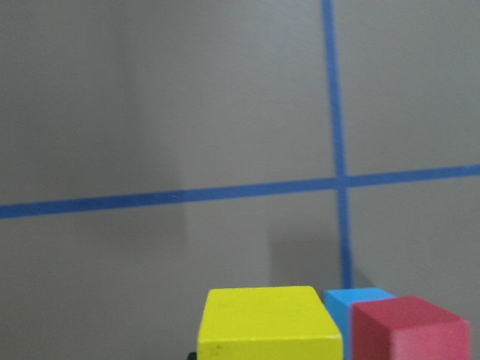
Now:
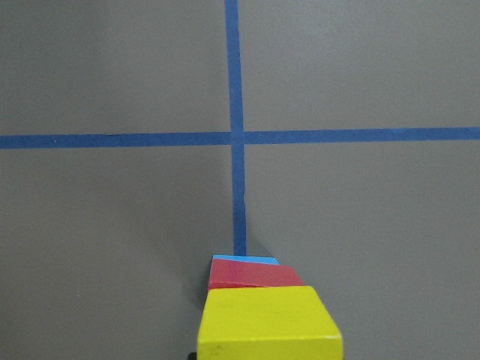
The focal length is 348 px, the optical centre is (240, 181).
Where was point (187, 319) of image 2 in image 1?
hidden
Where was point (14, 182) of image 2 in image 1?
[89, 222]
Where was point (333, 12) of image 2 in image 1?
[369, 48]
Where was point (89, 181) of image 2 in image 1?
[161, 215]
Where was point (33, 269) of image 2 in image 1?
[112, 303]
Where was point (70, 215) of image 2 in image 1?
[144, 249]
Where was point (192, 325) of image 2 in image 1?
hidden
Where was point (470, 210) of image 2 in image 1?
out of view
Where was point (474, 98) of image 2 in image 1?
out of view
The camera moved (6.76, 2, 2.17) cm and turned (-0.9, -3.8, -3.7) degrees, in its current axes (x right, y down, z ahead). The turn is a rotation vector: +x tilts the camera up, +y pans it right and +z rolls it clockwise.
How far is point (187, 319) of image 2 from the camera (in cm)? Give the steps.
In image 1: hidden, so can't triangulate
Estimated depth ≈ 26.7 cm
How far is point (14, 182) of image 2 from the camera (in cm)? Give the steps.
In image 1: (89, 222)
Lens distortion: small
Without the rotation = (89, 222) rotated by (0.9, 3.8, 3.7) degrees = (114, 207)
Shift in x = 114 - 14 = 100 px
Pixels from centre = 114 - 240 = -126 px
Depth = (focal length · move right - pixels from centre · move ahead) / shift = (348 · 6.76 - (-126) · 2.17) / 100 = (2352.48 - (-273.42)) / 100 = 2625.9 / 100 = 26.3 cm
